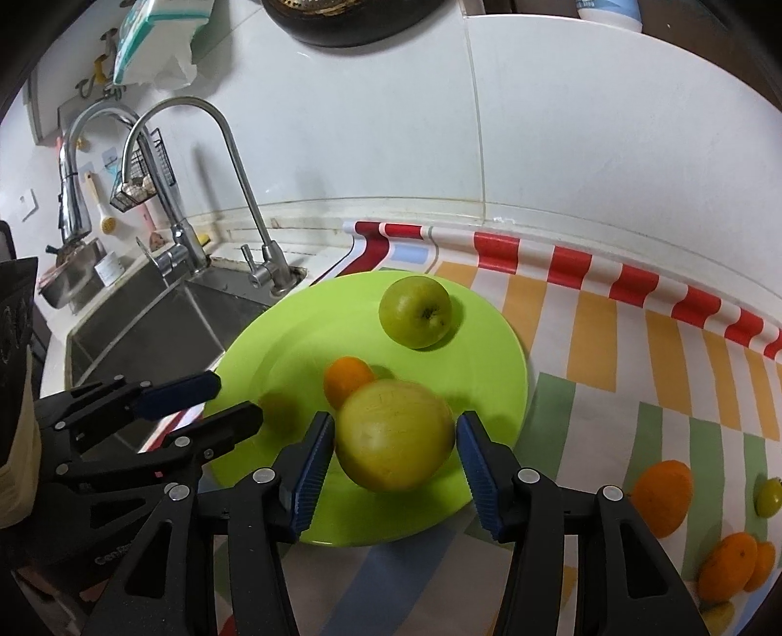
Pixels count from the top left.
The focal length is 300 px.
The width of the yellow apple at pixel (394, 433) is five centimetres.
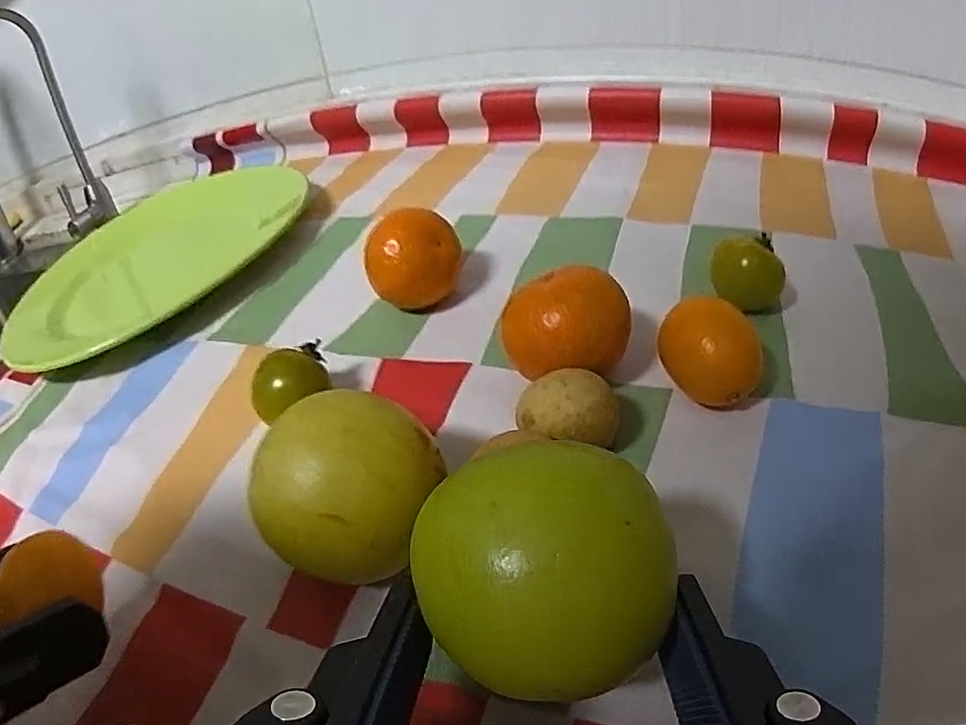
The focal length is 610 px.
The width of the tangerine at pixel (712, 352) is four centimetres.
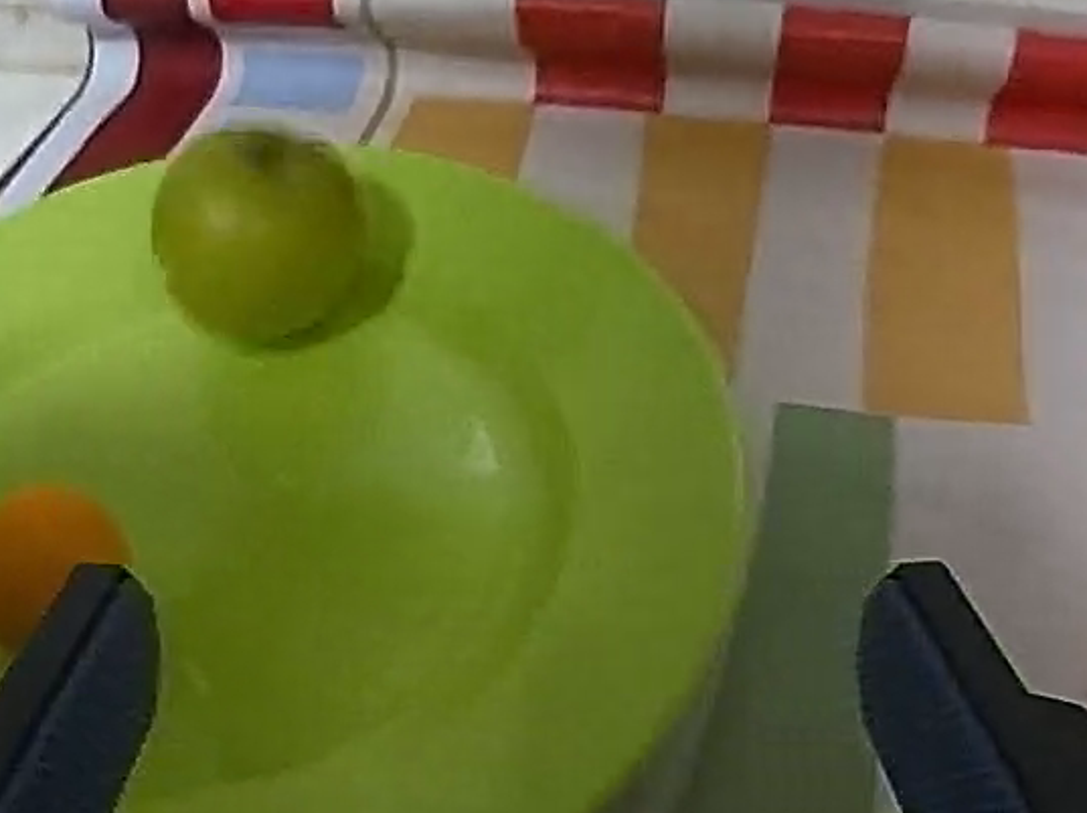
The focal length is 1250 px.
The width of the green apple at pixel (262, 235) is five centimetres.
